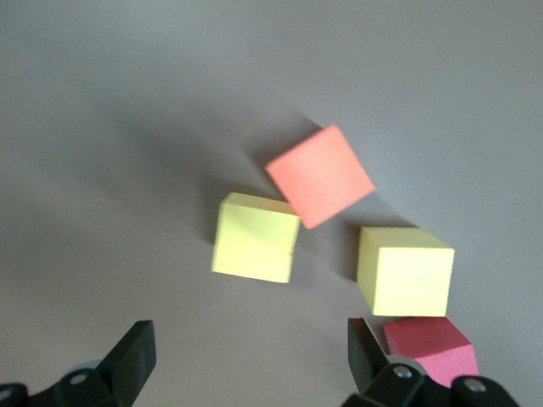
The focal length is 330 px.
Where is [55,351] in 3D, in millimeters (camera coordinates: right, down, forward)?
(-234, 158, 350)

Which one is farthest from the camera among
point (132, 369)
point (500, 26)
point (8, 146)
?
point (8, 146)

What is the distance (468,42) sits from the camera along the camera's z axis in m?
0.288

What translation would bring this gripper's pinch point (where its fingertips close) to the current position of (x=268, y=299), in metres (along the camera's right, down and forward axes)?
(0.006, 0.037, 0.172)

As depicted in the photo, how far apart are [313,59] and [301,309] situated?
0.243 meters

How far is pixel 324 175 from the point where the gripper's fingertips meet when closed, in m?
0.131

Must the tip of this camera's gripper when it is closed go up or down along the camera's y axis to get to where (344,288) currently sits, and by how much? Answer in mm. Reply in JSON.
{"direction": "down", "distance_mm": 26}

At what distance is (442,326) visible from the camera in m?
0.313

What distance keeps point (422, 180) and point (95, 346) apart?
37.7 cm

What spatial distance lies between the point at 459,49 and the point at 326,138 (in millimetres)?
160

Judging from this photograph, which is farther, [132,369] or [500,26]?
[500,26]

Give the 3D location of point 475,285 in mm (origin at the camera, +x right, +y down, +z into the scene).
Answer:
(205, 82, 331)

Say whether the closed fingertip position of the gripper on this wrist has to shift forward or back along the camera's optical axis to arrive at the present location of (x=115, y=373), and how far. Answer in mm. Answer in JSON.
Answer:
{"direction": "back", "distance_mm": 51}

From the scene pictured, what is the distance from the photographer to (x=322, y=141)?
0.247 m

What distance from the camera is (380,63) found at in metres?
0.293

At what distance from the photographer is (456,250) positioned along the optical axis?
1.064 feet

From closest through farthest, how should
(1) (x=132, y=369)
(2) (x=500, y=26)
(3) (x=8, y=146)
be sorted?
(1) (x=132, y=369), (2) (x=500, y=26), (3) (x=8, y=146)

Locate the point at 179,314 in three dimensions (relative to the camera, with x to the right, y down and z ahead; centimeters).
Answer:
(-9.8, 11.4, 34.0)

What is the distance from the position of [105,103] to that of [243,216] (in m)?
0.172

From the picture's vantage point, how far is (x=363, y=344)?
0.404 ft

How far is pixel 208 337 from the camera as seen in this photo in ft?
1.128

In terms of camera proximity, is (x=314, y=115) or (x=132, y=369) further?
(x=314, y=115)

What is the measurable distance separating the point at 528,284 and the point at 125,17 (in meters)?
0.463

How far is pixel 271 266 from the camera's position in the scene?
270mm

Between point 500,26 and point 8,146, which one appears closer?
point 500,26

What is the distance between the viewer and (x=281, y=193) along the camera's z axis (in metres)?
0.317

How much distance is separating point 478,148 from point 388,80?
107 mm
